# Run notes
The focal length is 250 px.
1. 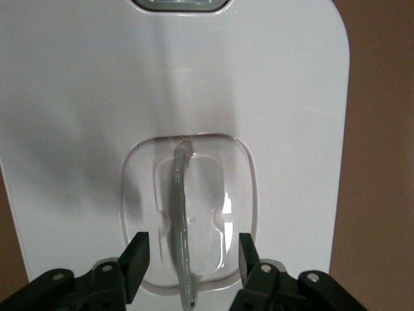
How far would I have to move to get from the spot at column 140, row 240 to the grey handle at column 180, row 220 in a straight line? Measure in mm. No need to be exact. 35
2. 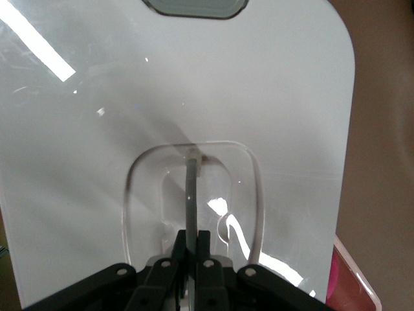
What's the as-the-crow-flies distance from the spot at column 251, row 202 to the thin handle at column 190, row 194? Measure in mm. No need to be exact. 60
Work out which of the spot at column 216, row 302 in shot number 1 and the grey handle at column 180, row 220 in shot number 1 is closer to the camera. grey handle at column 180, row 220 in shot number 1
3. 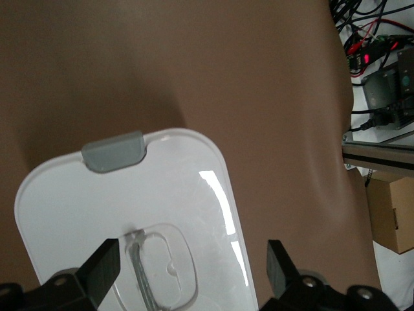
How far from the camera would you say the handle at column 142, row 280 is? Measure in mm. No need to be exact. 293
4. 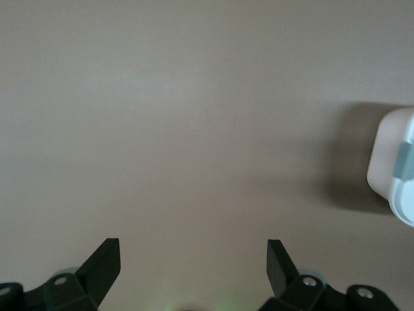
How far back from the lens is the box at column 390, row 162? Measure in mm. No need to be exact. 465
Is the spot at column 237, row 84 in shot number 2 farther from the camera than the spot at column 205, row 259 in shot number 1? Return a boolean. false
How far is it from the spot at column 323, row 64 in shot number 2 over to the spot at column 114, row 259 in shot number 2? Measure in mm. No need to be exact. 194
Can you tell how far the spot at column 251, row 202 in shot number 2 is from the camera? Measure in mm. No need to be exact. 186
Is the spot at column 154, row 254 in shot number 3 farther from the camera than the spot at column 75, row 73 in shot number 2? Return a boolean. true
